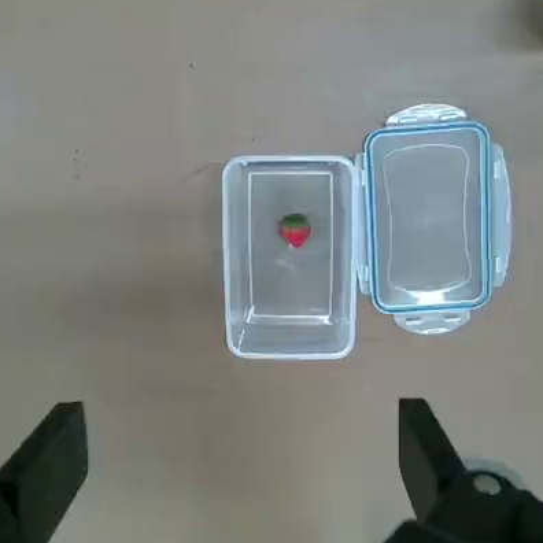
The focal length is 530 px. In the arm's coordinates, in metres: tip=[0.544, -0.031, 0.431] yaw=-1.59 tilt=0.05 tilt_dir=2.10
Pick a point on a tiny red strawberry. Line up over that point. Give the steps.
Tiny red strawberry: at (295, 231)
Where the gripper would land: (287, 212)
Offset right in the image ≈ 0.008 m
Offset up in the image ≈ -0.017 m
Image right, in the arm's axes = (cos(yaw), sin(yaw)) = (cos(-1.59), sin(-1.59)) = (-0.019, -1.000)
Image up, in the arm's axes = (-sin(yaw), cos(yaw)) = (1.000, -0.019)
Move = offset right × image right + offset up × image up = 0.008 × (-0.019, -1.000) + (-0.017) × (1.000, -0.019) = (-0.017, -0.008) m
Target = tip + move = (0.544, -0.031) + (-0.017, -0.008) = (0.527, -0.039) m
Distance to move = √((-0.017)² + (-0.008)²) = 0.019 m
Already lined up (within 0.02 m)? 0.019 < 0.02, so yes
